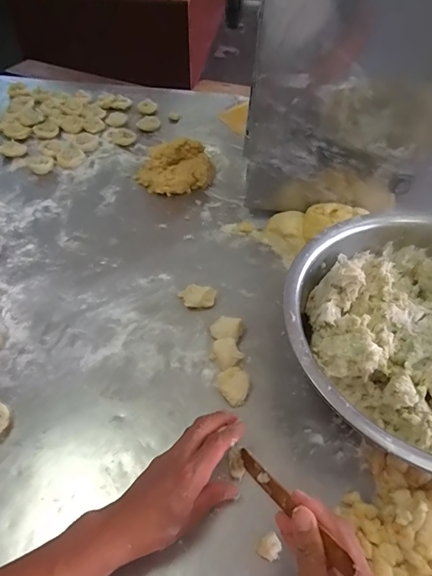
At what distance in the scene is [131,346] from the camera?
60.4 cm

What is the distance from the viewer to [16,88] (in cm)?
118.4

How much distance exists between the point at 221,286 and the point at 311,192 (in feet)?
0.777

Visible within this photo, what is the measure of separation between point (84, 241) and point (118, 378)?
0.999 feet

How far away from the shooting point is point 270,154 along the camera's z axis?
675 millimetres

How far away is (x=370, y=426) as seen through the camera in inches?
16.33

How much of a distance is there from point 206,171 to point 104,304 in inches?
13.93

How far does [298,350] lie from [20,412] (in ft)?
1.234

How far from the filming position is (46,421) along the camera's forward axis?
53.3cm

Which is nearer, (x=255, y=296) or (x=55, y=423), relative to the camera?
(x=55, y=423)

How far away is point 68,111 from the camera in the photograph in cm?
104.3

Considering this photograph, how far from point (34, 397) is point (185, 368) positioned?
21.0cm

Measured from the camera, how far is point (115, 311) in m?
0.651

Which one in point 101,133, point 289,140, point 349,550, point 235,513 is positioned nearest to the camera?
point 349,550

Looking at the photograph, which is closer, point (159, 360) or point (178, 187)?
point (159, 360)

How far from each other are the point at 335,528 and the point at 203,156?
2.305 feet

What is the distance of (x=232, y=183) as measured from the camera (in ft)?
2.828

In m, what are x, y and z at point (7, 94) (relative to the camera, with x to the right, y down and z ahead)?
(-0.596, -0.554, 1.158)

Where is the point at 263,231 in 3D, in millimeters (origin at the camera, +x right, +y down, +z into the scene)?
(87, -104, 744)

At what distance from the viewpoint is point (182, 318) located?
2.097 feet

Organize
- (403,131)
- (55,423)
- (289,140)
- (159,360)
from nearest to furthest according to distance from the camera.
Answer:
(55,423) < (159,360) < (289,140) < (403,131)

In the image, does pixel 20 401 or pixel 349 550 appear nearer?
pixel 349 550

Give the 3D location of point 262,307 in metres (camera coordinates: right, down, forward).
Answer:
(0.075, 0.031, 0.661)
